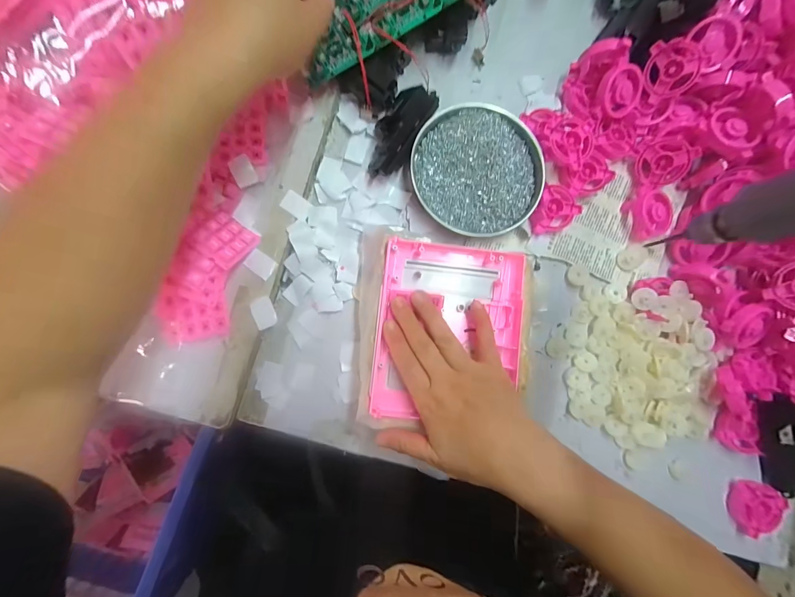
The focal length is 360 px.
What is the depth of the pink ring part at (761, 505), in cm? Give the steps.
Endpoints: (726, 506), (789, 506)
Physical span ≈ 6.6 cm
Span in the image = 789 - 726 = 63 px
Depth = focal length * physical span / span in the image = 360 * 6.6 / 63 = 37.7 cm
